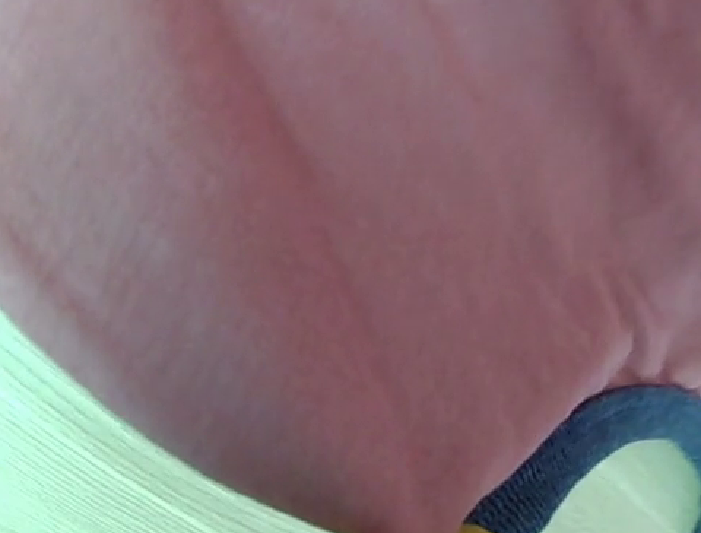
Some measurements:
Q: Next, the distance between pixel (355, 53) and pixel (615, 262). Use inches.
A: Roughly 3.2 inches.
Q: Report the depth value at pixel (143, 284). Use inches.
A: Roughly 4.3 inches.
Q: Let me know the depth of pixel (615, 262). Use inches.
A: Roughly 5.5 inches.
Q: Find out if pixel (605, 221) is farther than 7 inches from the camera
A: No.
Q: Distance of pixel (605, 221) relative to pixel (143, 284) (inches)?
A: Roughly 4.0 inches.
Q: Given pixel (183, 482) and pixel (262, 229), return the one closer to the camera.
A: Pixel (262, 229).
Q: What depth would a depth sensor at the camera report for pixel (338, 59) (inches)?
A: Roughly 4.1 inches.
